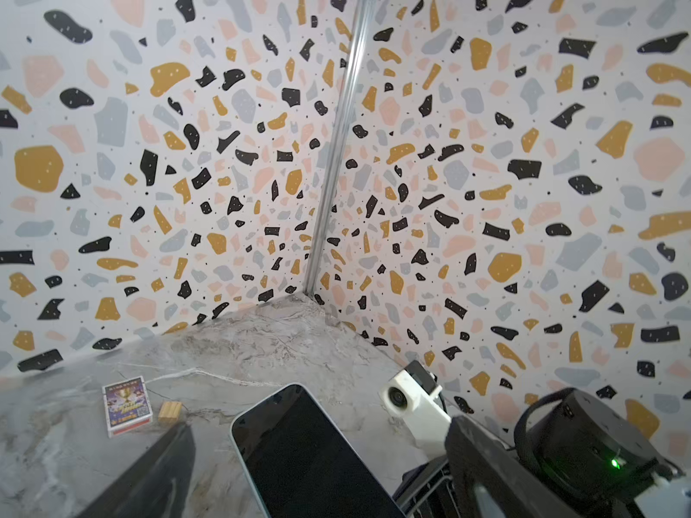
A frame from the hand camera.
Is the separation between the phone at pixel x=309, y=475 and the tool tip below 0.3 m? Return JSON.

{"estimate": true}

